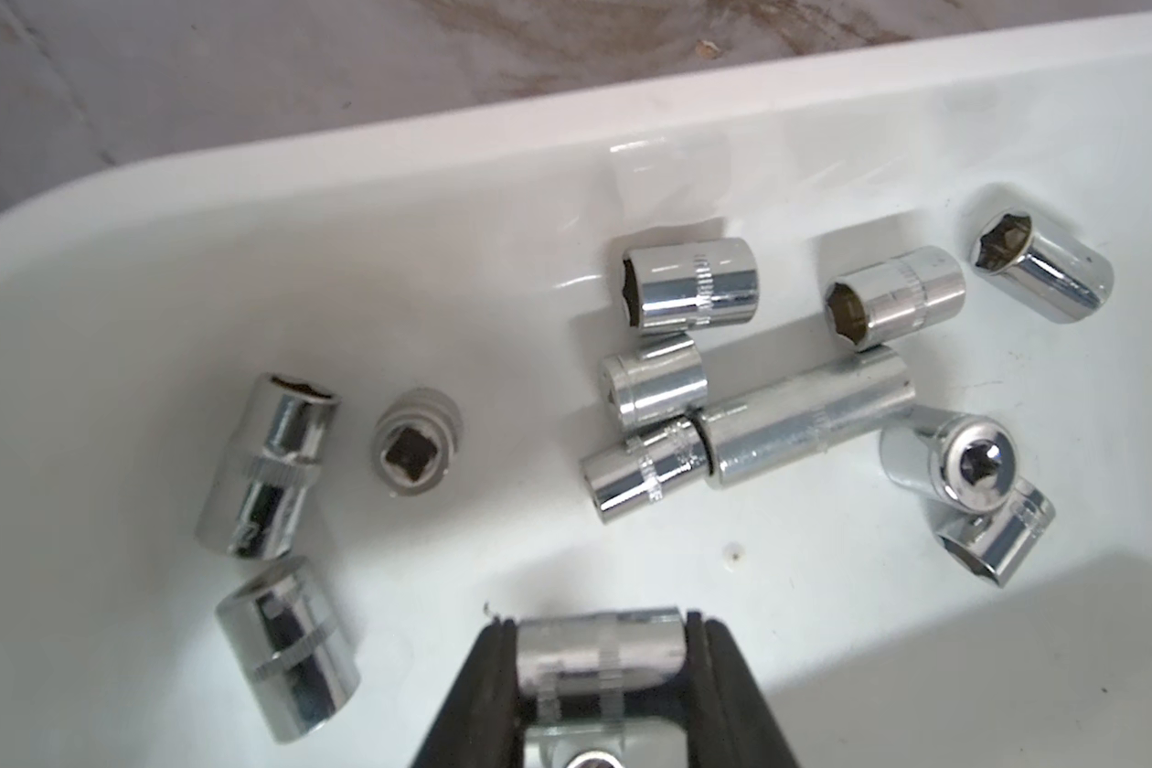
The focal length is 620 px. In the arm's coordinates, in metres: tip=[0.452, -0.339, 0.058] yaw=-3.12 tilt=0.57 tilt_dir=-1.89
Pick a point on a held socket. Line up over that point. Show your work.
Held socket: at (596, 660)
Where the gripper would land: (606, 654)
Gap right in the image ≈ -0.004 m
Gap up in the image ≈ 0.005 m
Image right, in the arm's axes = (cos(yaw), sin(yaw)) = (cos(-3.12), sin(-3.12)) = (-1.000, -0.022)
Image up, in the arm's axes = (-sin(yaw), cos(yaw)) = (0.022, -1.000)
Move = gap right · image right + gap up · image up = -0.004 · (-1.000, -0.022) + 0.005 · (0.022, -1.000) = (0.004, -0.005) m
New position = tip + move = (0.452, -0.339) + (0.004, -0.005) = (0.456, -0.344) m
Distance to move = √(0.004² + (-0.005)²) = 0.006 m
Lined up already (within 0.02 m)? 0.006 < 0.02, so yes
